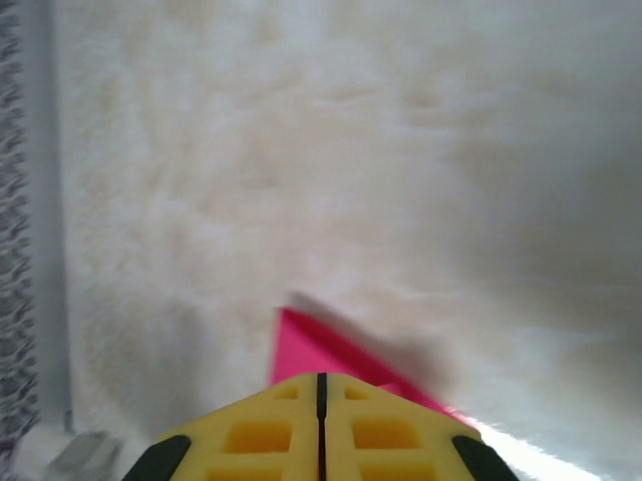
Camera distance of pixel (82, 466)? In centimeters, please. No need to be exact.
19 cm.

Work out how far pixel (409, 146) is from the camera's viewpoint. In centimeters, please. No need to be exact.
13 cm.

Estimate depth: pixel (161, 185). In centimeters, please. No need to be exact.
29 cm.

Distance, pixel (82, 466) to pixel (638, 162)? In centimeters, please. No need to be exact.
25 cm.

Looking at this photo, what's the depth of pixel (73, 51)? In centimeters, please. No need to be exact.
45 cm.

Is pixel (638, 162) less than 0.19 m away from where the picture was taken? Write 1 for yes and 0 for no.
1

